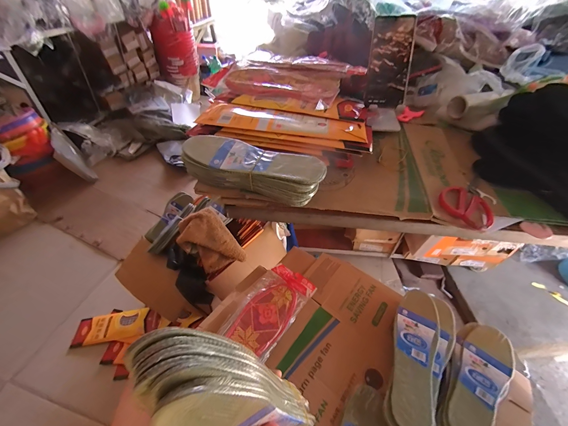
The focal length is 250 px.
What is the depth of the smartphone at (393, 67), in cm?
47.1
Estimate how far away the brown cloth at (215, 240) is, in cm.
75.8
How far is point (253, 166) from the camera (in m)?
0.360
